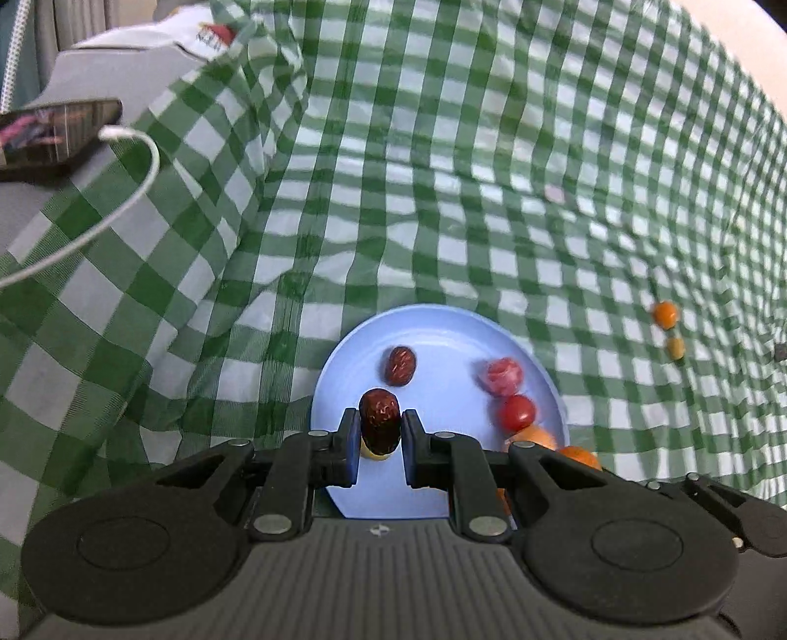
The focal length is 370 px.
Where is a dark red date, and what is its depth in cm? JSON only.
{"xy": [379, 419], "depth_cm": 13.8}
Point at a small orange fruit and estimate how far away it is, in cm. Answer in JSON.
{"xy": [665, 314], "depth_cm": 38.0}
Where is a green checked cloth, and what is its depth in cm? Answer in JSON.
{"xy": [492, 173], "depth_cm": 47.2}
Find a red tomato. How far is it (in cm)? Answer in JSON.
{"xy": [517, 412], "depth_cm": 26.2}
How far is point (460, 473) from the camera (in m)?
0.081
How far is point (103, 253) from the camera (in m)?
0.157
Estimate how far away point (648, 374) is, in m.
0.341
